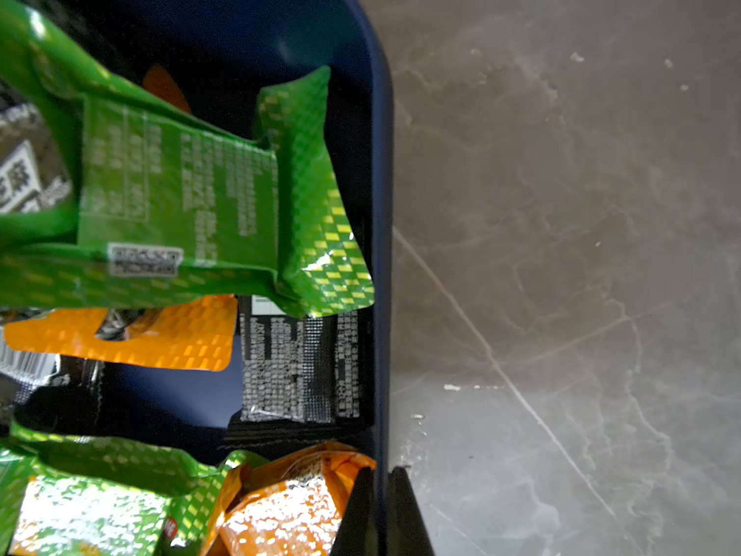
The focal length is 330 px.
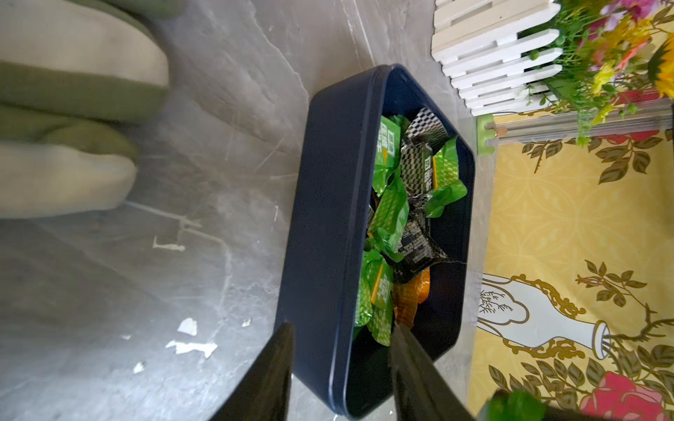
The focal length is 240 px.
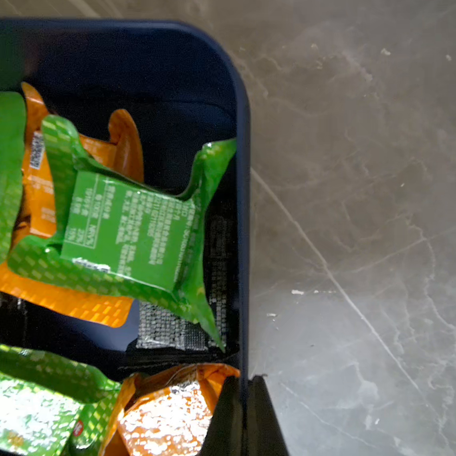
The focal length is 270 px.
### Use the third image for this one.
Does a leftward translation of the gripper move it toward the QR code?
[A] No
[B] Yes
B

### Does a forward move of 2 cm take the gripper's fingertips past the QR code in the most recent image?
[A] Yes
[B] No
B

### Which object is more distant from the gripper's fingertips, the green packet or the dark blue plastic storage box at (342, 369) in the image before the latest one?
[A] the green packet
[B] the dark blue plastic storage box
A

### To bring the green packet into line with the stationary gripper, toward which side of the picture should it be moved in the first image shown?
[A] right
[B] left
A

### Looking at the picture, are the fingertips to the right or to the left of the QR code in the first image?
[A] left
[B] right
B

